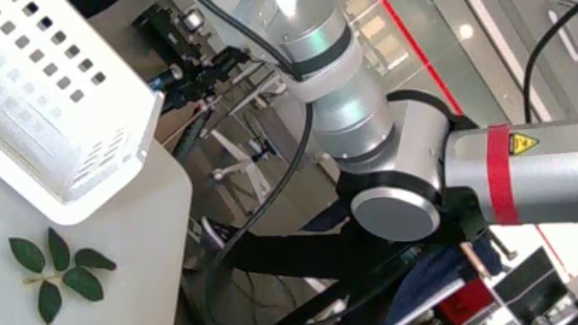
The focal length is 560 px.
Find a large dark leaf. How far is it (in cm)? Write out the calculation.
Pixel: (26, 253)
Endpoints: (12, 239), (42, 269)
Span in pixels = sqrt((42 - 12)^2 + (269 - 239)^2) = 42 px
Actual span: about 4.2 cm
Depth = focal length * actual span / span in pixels = 560 * 4.2 / 42 = 56.0 cm
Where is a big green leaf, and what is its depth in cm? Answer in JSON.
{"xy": [50, 297], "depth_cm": 53.8}
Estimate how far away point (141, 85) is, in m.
0.804
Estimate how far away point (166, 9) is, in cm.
421.0
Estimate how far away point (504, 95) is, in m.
5.469
